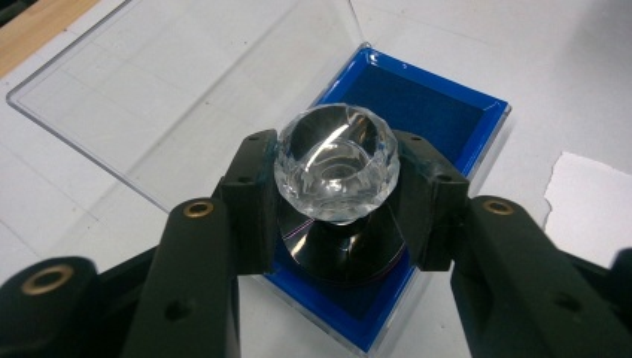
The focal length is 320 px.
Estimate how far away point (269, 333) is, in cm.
13.9
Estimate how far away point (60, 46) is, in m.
0.242
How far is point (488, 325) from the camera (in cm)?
6.5
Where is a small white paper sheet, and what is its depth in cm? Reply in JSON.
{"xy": [589, 190], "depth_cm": 15.1}
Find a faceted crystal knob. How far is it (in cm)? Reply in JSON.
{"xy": [336, 164], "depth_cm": 9.5}
